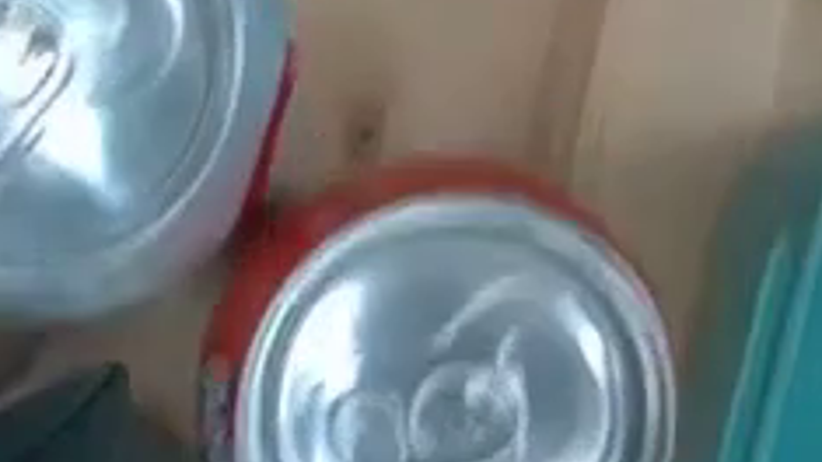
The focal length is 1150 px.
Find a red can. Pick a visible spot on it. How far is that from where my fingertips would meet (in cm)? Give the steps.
Where the fingertips would meet: pixel (540, 424), depth ≈ 10.9 cm
Red can: pixel (442, 386), depth ≈ 13.9 cm
Ahead = object depth - fingertip depth = 13.9 - 10.9 = 3.0 cm
Right of the fingertips ≈ -0.9 cm
Down from the fingertips ≈ 0.1 cm
Straight-line distance = sqrt(ahead^2 + right^2 + down^2) = sqrt(3.0^2 + (-0.9)^2 + 0.1^2) = 3.1 cm
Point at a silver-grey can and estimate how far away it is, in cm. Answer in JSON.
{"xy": [29, 29], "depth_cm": 13.2}
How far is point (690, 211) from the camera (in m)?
0.27
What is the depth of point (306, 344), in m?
0.14
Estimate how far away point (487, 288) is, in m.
0.14
